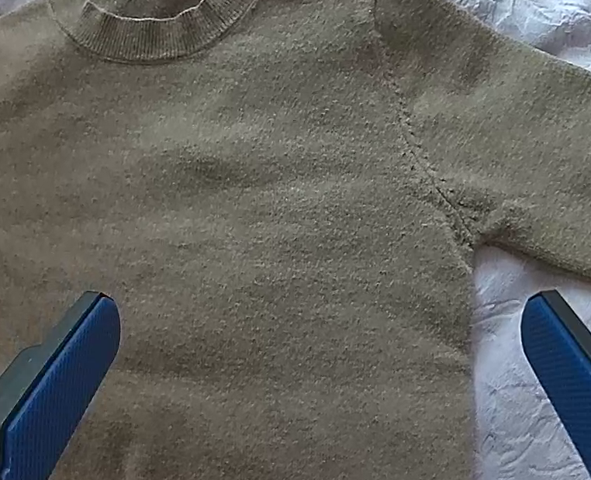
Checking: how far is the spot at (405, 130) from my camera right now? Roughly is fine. Roughly 30 cm.
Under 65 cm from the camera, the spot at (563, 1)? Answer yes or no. Yes.
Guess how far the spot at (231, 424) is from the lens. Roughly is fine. Roughly 27 cm.
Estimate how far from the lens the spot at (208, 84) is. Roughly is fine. Roughly 31 cm.
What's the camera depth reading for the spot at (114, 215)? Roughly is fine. Roughly 30 cm.
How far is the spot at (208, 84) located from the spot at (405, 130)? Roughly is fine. Roughly 14 cm.
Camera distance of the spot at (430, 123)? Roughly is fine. Roughly 30 cm.
